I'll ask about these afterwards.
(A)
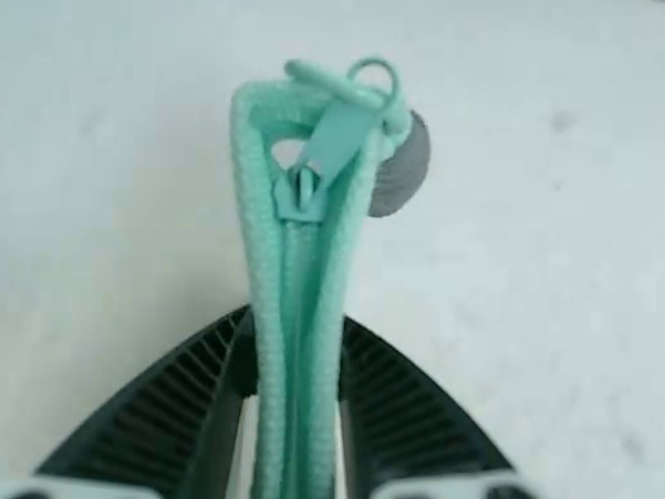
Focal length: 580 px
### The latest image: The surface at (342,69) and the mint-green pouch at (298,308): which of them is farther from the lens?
the surface at (342,69)

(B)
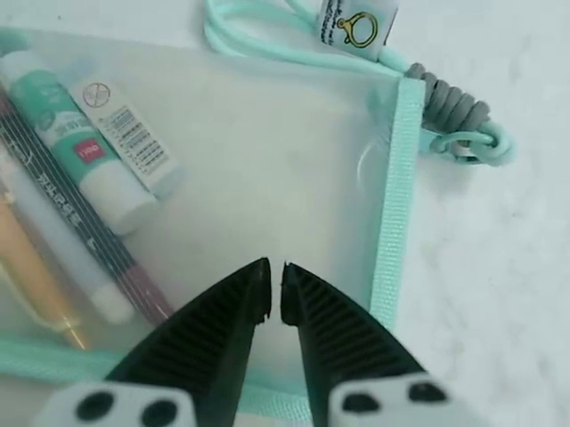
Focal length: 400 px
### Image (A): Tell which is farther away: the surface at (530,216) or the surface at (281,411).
the surface at (530,216)

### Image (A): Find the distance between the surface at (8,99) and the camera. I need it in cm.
36 centimetres

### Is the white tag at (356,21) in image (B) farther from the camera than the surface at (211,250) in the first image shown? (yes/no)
no

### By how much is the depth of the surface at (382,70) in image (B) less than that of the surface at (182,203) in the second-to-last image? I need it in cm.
16 centimetres

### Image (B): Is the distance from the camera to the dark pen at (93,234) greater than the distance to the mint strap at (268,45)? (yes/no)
no

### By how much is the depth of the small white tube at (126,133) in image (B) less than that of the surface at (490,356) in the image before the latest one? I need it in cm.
12 centimetres

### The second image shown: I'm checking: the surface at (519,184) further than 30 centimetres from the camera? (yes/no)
no

